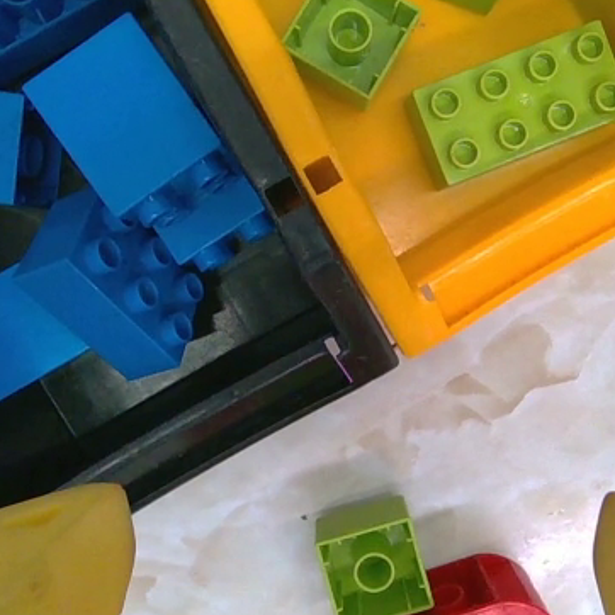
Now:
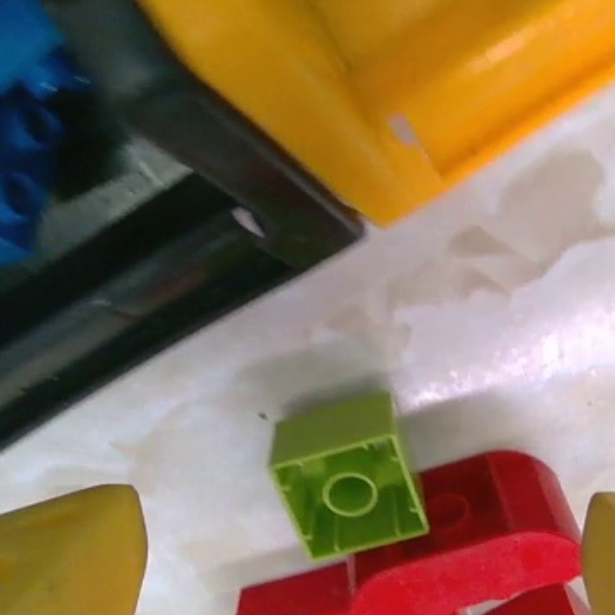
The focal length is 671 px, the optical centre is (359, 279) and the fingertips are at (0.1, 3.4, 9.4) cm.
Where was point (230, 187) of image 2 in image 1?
[336, 318]
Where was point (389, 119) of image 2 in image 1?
[421, 287]
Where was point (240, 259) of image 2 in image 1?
[319, 374]
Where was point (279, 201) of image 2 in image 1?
[359, 329]
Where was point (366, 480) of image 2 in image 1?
[387, 559]
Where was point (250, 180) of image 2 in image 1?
[349, 314]
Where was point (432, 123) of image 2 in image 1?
[444, 292]
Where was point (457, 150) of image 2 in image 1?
[458, 311]
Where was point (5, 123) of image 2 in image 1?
[178, 283]
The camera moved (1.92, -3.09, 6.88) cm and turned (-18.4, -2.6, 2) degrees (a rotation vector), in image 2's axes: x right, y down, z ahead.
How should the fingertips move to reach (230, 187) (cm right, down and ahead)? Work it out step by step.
Same point in image 1: (336, 318)
Lens distortion: small
Without the rotation = (336, 318) rotated by (18.4, 2.6, -2) degrees = (364, 99)
Shift in x = 364 − 230 = 134 px
Pixels from centre = 364 − 359 = 5 px
Depth = (focal length × move right − pixels from centre × move ahead) / shift = (671 × 1.92 − 5 × 6.88) / 134 = (1288.32 − 34.4) / 134 = 1253.92 / 134 = 9.4 cm
Right of the camera = (x − centre x) × depth / focal length = (230 − 359) × 9.4 / 671 = -1.8 cm
Down from the camera = (y − centre y) × depth / focal length = (187 − 279) × 9.4 / 671 = -1.3 cm
From the fingertips = (right, down, depth) − fingertips = (-1.8, -1.3, 9.4) − (0.1, 3.4, 9.4) = (-1.9, -4.7, 0.0) cm
Between the fingers? no
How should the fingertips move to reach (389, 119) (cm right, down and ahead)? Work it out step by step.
Same point in image 1: (421, 287)
Lens distortion: small
Without the rotation = (421, 287) rotated by (18.4, 2.6, -2) degrees = (452, 61)
Shift in x = 452 − 389 = 63 px
Pixels from centre = 452 − 359 = 93 px
Depth = (focal length × move right − pixels from centre × move ahead) / shift = (671 × 1.92 − 93 × 6.88) / 63 = (1288.32 − 639.84) / 63 = 648.48 / 63 = 10.3 cm
Right of the camera = (x − centre x) × depth / focal length = (389 − 359) × 10.3 / 671 = 0.5 cm
Down from the camera = (y − centre y) × depth / focal length = (119 − 279) × 10.3 / 671 = -2.5 cm
From the fingertips = (right, down, depth) − fingertips = (0.5, -2.5, 10.3) − (0.1, 3.4, 9.4) = (0.4, -5.9, 0.9) cm
Between the fingers? no
